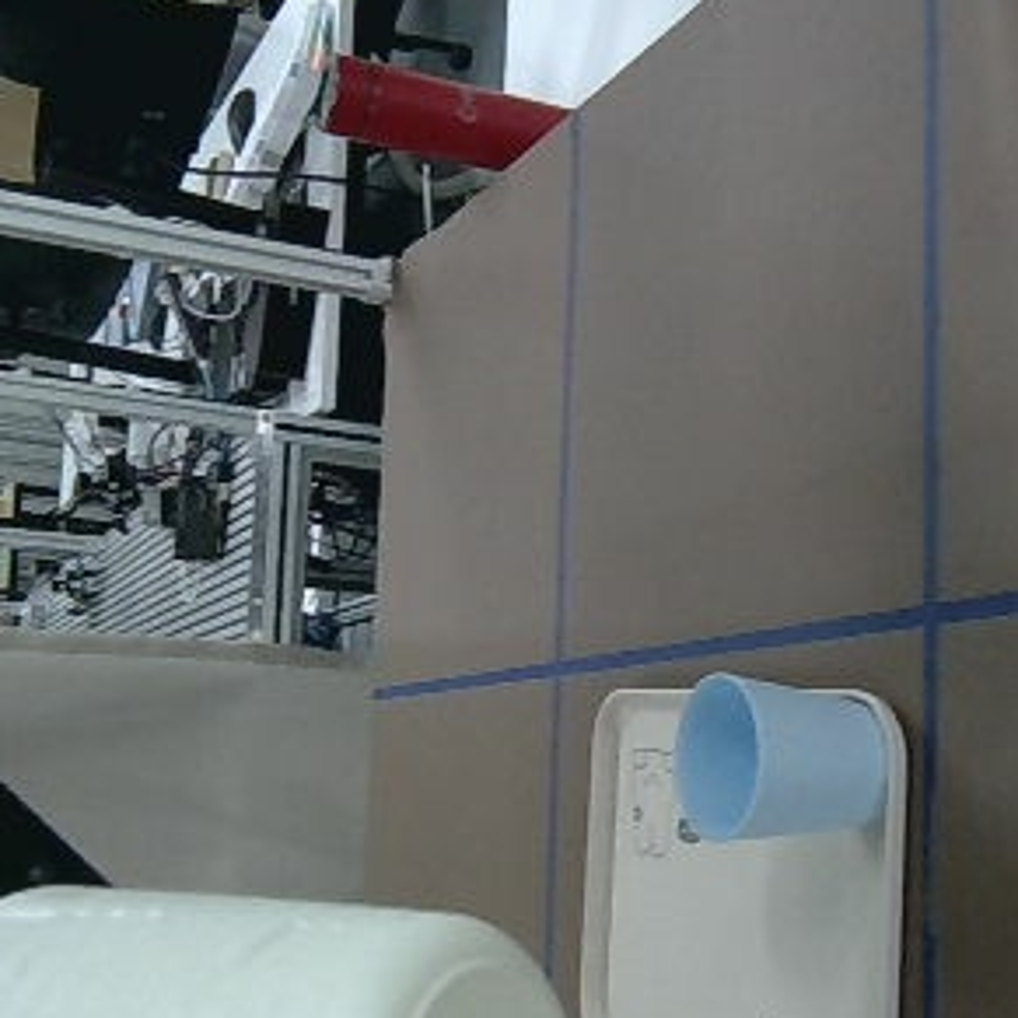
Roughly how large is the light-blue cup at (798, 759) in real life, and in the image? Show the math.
Actual size: about 9.7 cm
Edges: (676, 759), (886, 759)
Size in pixels = 886 - 676 = 210 px
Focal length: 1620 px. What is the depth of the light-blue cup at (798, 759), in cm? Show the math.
Depth = focal length * actual size / size in pixels = 1620 * 9.7 / 210 = 74.8 cm
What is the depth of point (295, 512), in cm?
208.0
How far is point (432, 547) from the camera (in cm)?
135.2
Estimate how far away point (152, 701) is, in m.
1.939
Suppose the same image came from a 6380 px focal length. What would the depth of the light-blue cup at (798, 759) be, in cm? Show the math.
Depth = focal length * actual size / size in pixels = 6380 * 9.7 / 210 = 294.7 cm
